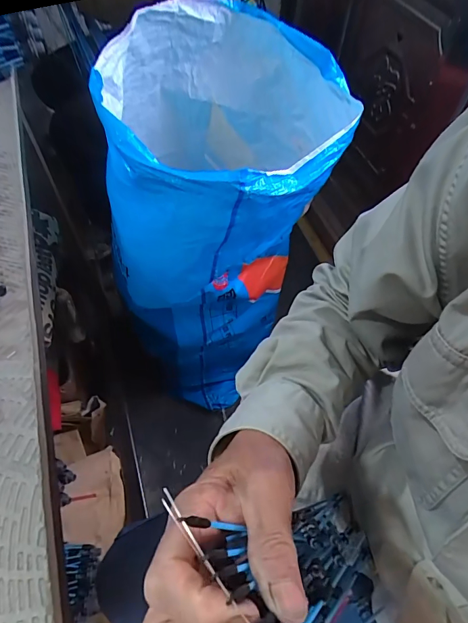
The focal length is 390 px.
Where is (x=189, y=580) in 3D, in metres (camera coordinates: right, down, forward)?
(-0.018, 0.105, 0.149)

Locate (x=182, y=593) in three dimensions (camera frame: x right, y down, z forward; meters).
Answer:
(-0.020, 0.108, 0.145)

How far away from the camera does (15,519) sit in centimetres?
25.0

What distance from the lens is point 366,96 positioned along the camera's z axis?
1.131 metres

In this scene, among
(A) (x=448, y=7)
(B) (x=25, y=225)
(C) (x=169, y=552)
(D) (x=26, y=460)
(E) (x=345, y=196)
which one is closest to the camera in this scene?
(C) (x=169, y=552)

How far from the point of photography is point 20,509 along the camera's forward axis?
9.98 inches

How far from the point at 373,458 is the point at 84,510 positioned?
644 mm

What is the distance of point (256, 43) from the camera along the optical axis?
70.8cm

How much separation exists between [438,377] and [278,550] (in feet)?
0.432

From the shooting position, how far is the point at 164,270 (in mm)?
583

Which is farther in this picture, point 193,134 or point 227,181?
point 193,134

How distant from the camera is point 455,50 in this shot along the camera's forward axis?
0.834 m

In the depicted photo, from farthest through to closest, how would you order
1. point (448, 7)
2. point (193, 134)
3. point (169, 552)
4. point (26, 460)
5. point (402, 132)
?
point (402, 132) → point (448, 7) → point (193, 134) → point (26, 460) → point (169, 552)

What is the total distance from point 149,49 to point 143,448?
845 millimetres

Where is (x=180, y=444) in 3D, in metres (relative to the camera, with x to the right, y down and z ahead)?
(-0.139, 0.349, 1.013)

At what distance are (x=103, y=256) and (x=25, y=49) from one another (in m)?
0.622

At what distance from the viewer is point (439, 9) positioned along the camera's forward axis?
877mm

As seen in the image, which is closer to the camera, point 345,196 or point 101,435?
point 101,435

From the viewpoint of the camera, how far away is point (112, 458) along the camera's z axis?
85.0cm

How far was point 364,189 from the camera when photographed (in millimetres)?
1176

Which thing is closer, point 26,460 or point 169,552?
point 169,552

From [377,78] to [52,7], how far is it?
2.658ft

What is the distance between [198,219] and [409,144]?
30.39 inches
